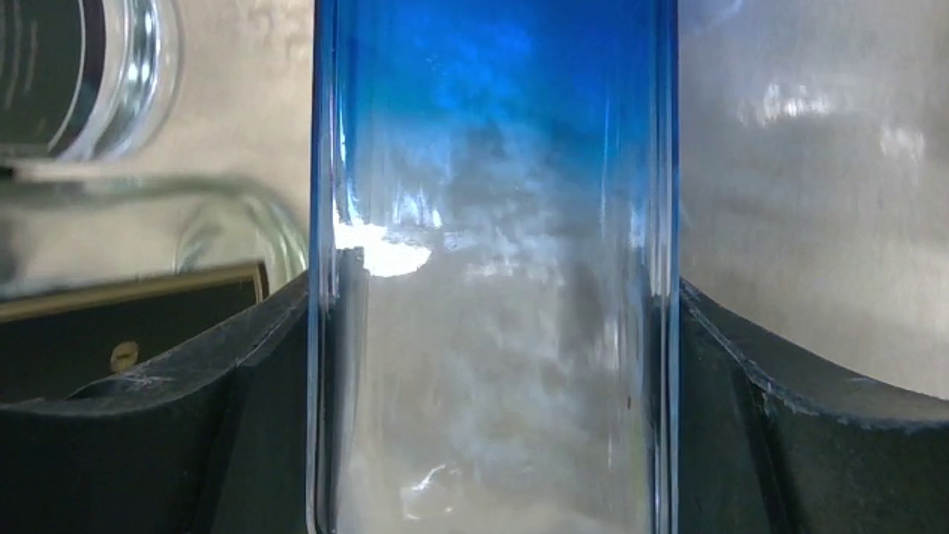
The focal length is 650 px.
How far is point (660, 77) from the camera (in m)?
0.107
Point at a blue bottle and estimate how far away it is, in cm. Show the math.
Location: (495, 155)
Edges: (314, 181), (675, 181)
Size in the image = 675 − 314 = 361 px
True size ≈ 6.0 cm
Distance from the camera = focal length × true size / size in the image = 650 × 6.0 / 361 = 10.8 cm
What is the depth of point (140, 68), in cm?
23.6
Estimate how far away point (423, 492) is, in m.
0.107
